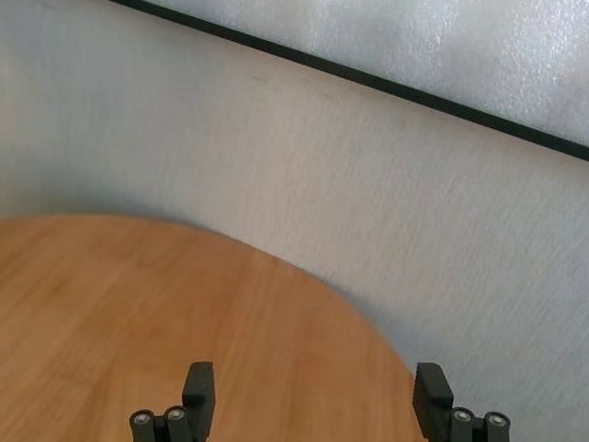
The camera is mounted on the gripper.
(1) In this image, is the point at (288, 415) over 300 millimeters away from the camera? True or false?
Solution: true
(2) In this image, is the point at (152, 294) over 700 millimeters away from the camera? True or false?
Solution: false
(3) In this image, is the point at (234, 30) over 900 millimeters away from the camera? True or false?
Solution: false
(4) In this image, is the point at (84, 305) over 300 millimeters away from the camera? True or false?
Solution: true
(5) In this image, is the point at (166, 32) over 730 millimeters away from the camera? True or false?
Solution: false
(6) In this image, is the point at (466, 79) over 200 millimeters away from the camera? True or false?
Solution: true
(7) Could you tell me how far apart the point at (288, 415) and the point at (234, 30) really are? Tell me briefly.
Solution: Between the point at (288, 415) and the point at (234, 30), the distance is 374 millimeters.
